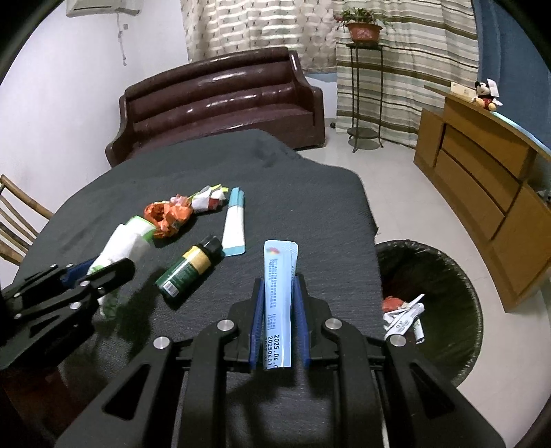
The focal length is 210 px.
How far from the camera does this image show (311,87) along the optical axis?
4.579 ft

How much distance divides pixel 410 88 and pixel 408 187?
96.1 centimetres

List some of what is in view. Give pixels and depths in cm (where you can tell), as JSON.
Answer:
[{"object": "wooden cabinet", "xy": [482, 172]}, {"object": "black cap", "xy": [212, 245], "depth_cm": 17.3}, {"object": "brown leather sofa", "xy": [220, 100], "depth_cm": 161.7}, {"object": "crumpled orange wrapper", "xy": [169, 215], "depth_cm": 19.4}, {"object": "wooden chair", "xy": [14, 224]}, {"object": "crumpled multicoloured wrapper", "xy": [210, 198], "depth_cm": 22.5}]

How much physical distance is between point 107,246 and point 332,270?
0.181 m

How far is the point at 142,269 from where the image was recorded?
181 mm

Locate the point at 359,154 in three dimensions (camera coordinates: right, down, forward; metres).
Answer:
(0.651, -0.626, 1.547)

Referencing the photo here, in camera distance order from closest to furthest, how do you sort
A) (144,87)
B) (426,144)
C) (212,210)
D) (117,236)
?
(117,236), (212,210), (426,144), (144,87)

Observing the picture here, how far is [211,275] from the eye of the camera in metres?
0.170

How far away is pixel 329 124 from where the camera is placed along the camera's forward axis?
2.042 meters

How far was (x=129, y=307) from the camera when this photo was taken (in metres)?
0.150

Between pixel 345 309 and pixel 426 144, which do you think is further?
pixel 426 144

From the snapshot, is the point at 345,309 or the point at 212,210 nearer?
the point at 345,309

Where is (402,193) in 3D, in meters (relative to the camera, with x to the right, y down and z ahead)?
(0.764, -0.236, 1.135)

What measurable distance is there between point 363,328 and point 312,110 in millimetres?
1689

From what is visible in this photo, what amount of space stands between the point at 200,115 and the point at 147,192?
1733 mm

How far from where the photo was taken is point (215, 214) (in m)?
0.229

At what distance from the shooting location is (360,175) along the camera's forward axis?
4.339ft

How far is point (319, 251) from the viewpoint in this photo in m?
0.174
